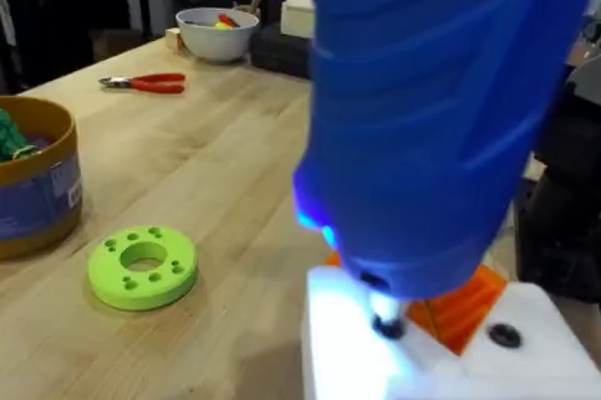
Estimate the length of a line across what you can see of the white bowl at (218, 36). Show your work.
Actual span ≈ 12.6 cm
Edge pixels: (181, 34), (251, 34)
Apparent span = 251 − 181 = 70 px
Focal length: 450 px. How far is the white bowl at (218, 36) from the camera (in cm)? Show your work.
Depth = focal length × actual span / apparent span = 450 × 12.6 / 70 = 81.0 cm
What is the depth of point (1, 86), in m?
2.818
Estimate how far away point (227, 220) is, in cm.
46.3
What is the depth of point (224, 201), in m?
0.490
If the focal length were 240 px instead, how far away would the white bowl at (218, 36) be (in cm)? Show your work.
Depth = focal length × actual span / apparent span = 240 × 12.6 / 70 = 43.2 cm
